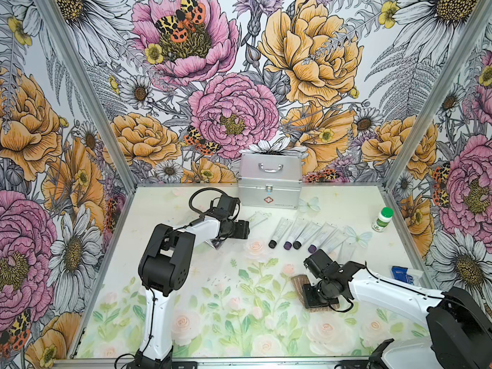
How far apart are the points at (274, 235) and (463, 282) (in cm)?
62.5
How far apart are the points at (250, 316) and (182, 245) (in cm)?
41.3
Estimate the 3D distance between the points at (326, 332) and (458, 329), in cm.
45.2
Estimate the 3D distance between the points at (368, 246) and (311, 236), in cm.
21.7
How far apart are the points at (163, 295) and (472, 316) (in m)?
0.570
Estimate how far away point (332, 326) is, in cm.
84.2
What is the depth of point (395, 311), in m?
0.535
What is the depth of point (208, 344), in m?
0.812
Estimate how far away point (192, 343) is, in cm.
81.4
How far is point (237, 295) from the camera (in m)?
0.904
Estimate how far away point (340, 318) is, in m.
0.864
